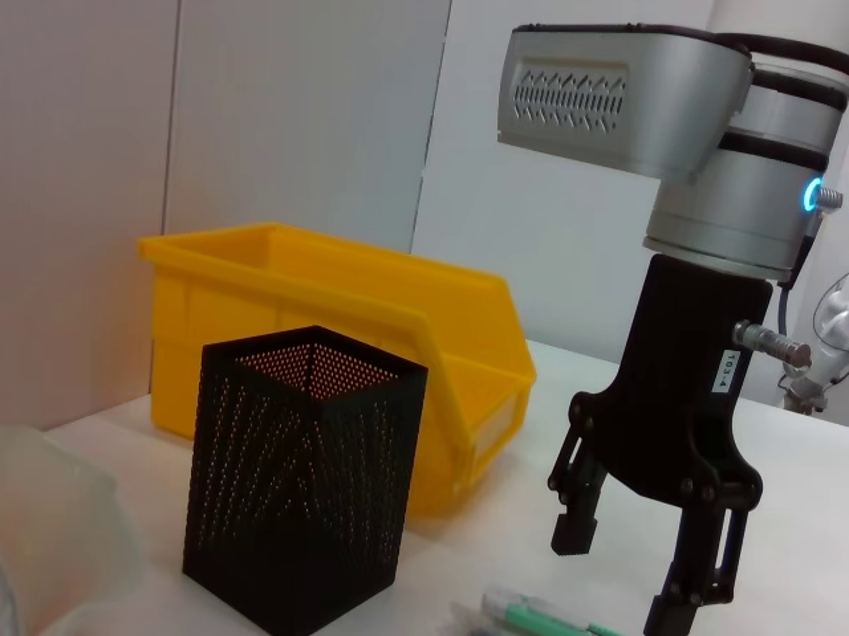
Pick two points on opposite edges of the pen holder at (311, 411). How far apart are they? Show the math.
Actual size ≈ 9.6 cm
Edges: (193, 471), (408, 491)
Apparent size = √((408 - 193)² + (491 - 471)²) = 216 px
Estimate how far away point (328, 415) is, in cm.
30.8
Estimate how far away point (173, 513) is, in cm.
41.8
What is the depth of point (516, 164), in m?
0.84
